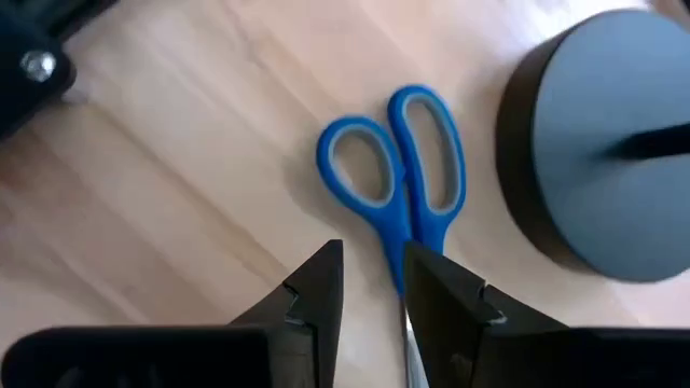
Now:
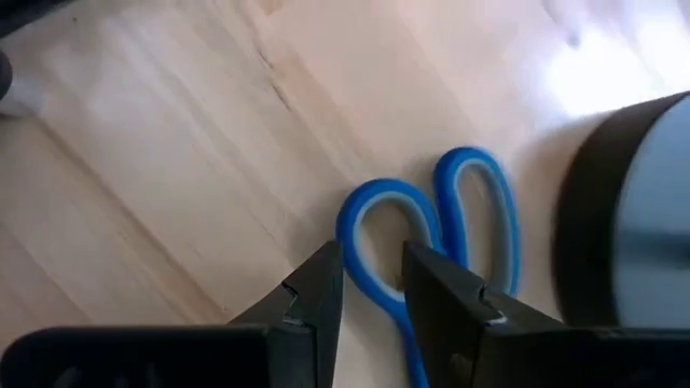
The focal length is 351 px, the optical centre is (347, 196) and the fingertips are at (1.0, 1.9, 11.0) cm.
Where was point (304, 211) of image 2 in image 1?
[290, 148]
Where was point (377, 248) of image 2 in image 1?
[349, 168]
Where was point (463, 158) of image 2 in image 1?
[408, 93]
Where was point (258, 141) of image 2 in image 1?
[248, 100]
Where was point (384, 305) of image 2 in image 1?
[364, 214]
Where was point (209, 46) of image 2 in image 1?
[204, 35]
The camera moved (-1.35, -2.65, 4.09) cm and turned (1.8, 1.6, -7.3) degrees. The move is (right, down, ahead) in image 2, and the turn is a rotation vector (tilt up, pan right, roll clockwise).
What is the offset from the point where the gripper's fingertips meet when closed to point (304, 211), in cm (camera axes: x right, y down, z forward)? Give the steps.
Same point in image 1: (290, 148)
Lens distortion: small
With the camera's turn undone = (290, 148) rotated by (-1.8, -1.6, 7.3) degrees = (286, 151)
Parallax in y = 151 - 211 = -60 px
Pixels from centre = 151 - 196 = -45 px
Depth = (focal length * move down - pixels from centre * move ahead) / parallax = (351 * (-2.65) - (-45) * 4.09) / (-60) = (-930.15 - (-184.05)) / (-60) = -746.1 / (-60) = 12.4 cm
Right of the camera = (x - centre x) * depth / focal length = (304 - 347) * 12.4 / 351 = -1.5 cm
Down from the camera = (y - centre y) * depth / focal length = (211 - 196) * 12.4 / 351 = 0.5 cm
Offset = (right, down, depth) - fingertips = (-1.5, 0.5, 12.4) - (1.0, 1.9, 11.0) = (-2.5, -1.4, 1.4) cm
Would closing now pinch that exact spot? no
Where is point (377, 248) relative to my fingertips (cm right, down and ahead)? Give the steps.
Same point in image 1: (349, 168)
Lens distortion: small
With the camera's turn undone = (349, 168) rotated by (-1.8, -1.6, 7.3) degrees = (342, 179)
Parallax in y = 179 - 248 = -69 px
Pixels from centre = 179 - 196 = -17 px
Depth = (focal length * move down - pixels from centre * move ahead) / parallax = (351 * (-2.65) - (-17) * 4.09) / (-69) = (-930.15 - (-69.53)) / (-69) = -860.62 / (-69) = 12.5 cm
Right of the camera = (x - centre x) * depth / focal length = (377 - 347) * 12.5 / 351 = 1.1 cm
Down from the camera = (y - centre y) * depth / focal length = (248 - 196) * 12.5 / 351 = 1.9 cm
Offset = (right, down, depth) - fingertips = (1.1, 1.9, 12.5) - (1.0, 1.9, 11.0) = (0.1, 0.0, 1.5) cm
Would closing now pinch that exact spot? maybe
